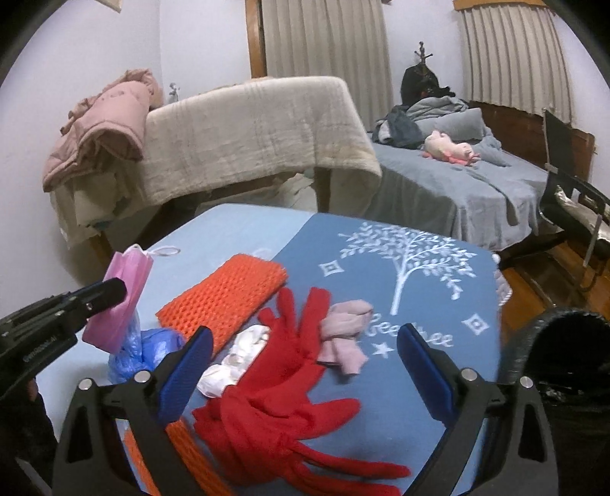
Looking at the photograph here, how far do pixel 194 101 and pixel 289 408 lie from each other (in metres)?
0.661

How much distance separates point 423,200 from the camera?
2.511ft

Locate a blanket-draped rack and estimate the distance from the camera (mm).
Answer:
(259,130), 533 mm

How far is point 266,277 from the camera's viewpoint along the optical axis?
0.260 meters

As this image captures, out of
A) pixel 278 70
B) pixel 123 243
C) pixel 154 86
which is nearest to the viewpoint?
pixel 154 86

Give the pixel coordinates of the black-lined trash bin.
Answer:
(564, 366)

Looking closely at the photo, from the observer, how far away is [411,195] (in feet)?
2.762

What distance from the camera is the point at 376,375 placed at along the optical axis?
173 mm

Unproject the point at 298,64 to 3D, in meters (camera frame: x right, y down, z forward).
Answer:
(-0.068, -2.048, 1.813)

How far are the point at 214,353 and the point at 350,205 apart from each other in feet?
1.902

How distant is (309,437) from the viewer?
0.435 ft

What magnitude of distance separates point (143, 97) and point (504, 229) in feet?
4.494

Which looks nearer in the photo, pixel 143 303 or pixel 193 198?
pixel 143 303

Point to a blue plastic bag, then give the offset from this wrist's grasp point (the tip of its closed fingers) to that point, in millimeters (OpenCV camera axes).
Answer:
(147, 353), offset (-132, 41, 22)

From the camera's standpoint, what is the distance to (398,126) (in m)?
1.338

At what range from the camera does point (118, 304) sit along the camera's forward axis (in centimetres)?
13.1

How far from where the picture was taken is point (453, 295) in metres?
0.231

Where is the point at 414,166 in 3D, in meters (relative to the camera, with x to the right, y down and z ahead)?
(0.465, -0.397, 0.859)

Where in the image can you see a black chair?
(572, 191)

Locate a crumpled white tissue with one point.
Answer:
(236, 363)

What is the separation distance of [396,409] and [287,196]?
186.4cm

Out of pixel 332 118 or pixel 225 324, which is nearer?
pixel 225 324

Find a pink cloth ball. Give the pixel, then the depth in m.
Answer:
[345, 328], 0.183 m
